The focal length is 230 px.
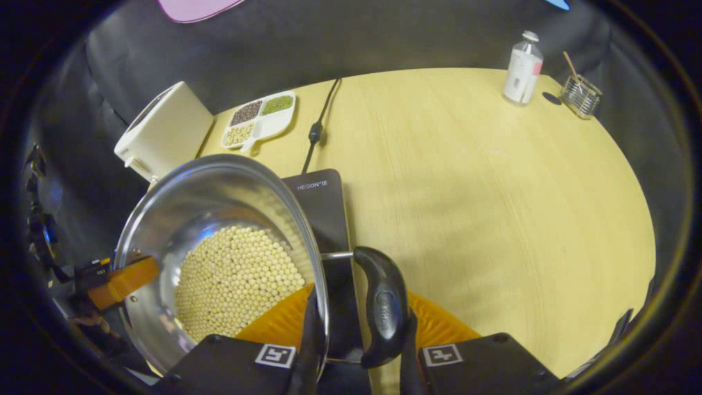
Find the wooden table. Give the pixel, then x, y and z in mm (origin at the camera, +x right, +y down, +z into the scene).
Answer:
(501, 171), at (208, -42, 258)

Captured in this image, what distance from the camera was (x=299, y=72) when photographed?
398 mm

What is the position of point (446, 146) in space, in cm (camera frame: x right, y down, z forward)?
(13.6, -8.3, 29.3)

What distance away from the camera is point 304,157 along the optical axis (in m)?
0.320

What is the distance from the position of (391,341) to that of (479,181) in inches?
9.84

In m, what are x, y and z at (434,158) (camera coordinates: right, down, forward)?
(0.115, -0.061, 0.287)

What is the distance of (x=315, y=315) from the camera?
0.323 ft

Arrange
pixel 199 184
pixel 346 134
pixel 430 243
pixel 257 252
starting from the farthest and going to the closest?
pixel 346 134
pixel 430 243
pixel 257 252
pixel 199 184

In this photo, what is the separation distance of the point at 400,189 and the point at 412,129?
120 millimetres

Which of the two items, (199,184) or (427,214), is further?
(427,214)

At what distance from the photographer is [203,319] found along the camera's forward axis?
168 millimetres

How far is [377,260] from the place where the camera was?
0.388 ft

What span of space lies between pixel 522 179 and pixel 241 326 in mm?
393

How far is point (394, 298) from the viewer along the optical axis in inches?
3.88

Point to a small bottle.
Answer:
[522, 69]

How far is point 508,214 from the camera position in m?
0.226

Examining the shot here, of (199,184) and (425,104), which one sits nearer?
(199,184)

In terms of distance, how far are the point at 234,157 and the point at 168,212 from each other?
117 millimetres

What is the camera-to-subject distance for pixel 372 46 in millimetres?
357
